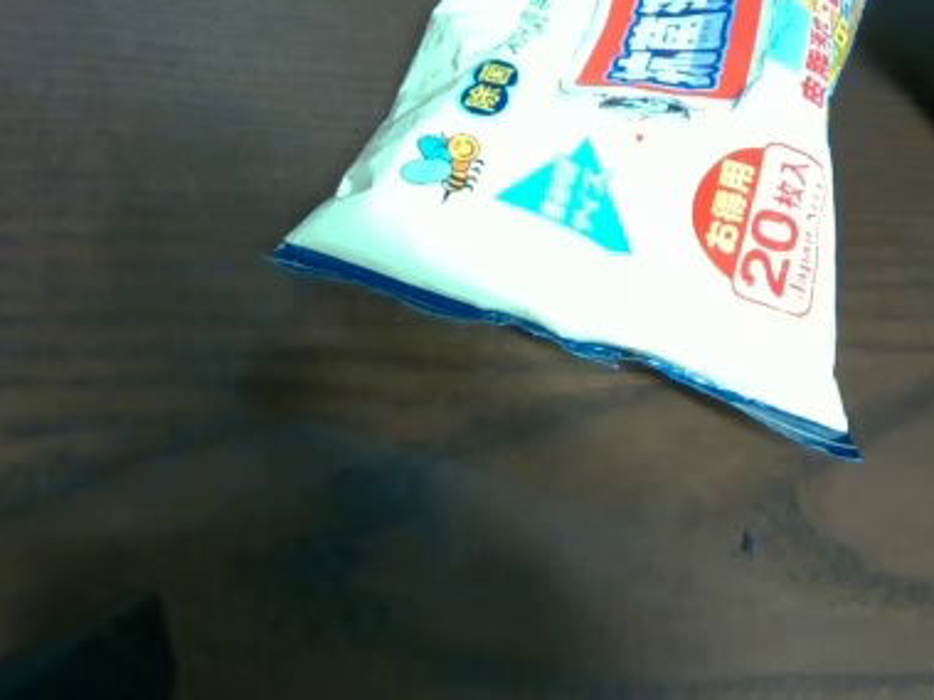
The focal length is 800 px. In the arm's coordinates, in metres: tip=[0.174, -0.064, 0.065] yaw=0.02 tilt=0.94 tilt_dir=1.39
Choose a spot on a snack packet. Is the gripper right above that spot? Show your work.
Snack packet: pixel (585, 198)
Spot straight below the gripper: (444, 684)
Error right in the image ≈ 0.019 m
Error up in the image ≈ 0.101 m
Image right, in the arm's axes = (cos(yaw), sin(yaw)) = (cos(0.02), sin(0.02)) = (1.000, 0.020)
Image up, in the arm's axes = (-sin(yaw), cos(yaw)) = (-0.020, 1.000)
Move = error right * image right + error up * image up = 0.019 * (1.000, 0.020) + 0.101 * (-0.020, 1.000) = (0.017, 0.101) m
Goal = tip + move = (0.174, -0.064) + (0.017, 0.101) = (0.191, 0.037) m
Distance to move = sqrt(0.017^2 + 0.101^2) = 0.102 m
Lined up (within 0.02 m)? 0.102 >= 0.02, so no
